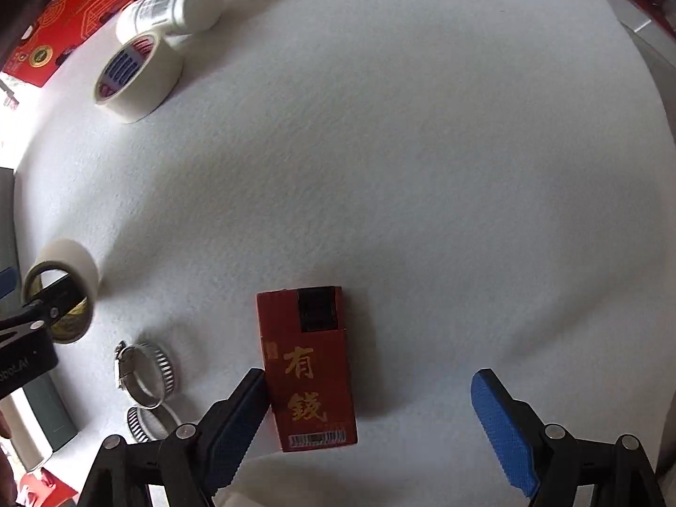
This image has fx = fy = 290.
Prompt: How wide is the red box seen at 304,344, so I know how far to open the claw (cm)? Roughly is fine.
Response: Approx. 3 cm.

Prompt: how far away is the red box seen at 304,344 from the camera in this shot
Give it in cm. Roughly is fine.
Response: Approx. 11 cm.

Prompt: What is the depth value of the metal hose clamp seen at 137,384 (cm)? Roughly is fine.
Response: Approx. 12 cm.

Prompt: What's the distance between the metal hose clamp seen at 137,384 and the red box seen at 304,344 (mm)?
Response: Approx. 112 mm.

